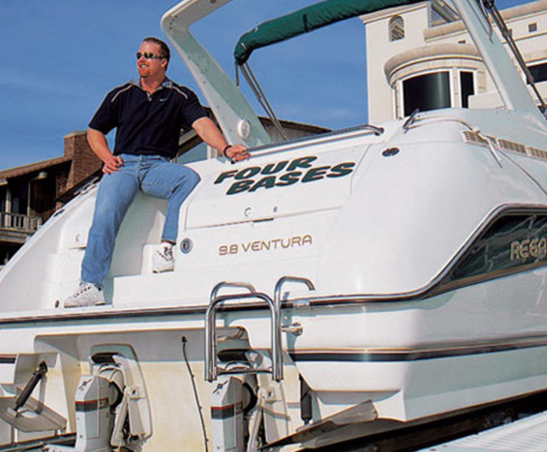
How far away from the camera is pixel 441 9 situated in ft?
79.2

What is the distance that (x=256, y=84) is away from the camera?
578 cm

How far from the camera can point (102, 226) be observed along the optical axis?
4138 millimetres

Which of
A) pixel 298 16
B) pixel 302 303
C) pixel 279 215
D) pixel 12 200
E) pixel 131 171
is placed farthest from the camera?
pixel 12 200

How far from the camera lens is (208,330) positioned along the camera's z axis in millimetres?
3141

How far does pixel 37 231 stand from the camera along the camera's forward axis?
15.7 ft

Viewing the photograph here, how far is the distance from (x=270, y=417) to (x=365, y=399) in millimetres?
637

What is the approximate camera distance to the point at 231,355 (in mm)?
3360

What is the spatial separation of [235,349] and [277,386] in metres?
0.26

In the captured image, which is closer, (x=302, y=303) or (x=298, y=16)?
(x=302, y=303)

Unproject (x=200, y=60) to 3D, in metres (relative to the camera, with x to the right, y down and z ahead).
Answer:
(-0.52, -1.19, 5.45)

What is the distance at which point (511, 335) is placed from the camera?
11.1ft

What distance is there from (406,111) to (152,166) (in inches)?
565

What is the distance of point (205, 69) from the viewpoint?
17.9 feet

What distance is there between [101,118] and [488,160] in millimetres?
2422

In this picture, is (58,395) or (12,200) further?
(12,200)

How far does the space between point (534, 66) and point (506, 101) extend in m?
17.4

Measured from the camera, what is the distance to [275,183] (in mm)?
3893

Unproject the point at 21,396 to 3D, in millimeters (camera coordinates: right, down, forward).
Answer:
(-1381, 938, 4150)

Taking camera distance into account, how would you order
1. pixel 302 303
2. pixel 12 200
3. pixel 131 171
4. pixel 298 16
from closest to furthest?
pixel 302 303
pixel 131 171
pixel 298 16
pixel 12 200

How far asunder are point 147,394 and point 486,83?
664 inches

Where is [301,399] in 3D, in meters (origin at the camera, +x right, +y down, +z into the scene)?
(0.12, 0.72, 3.11)
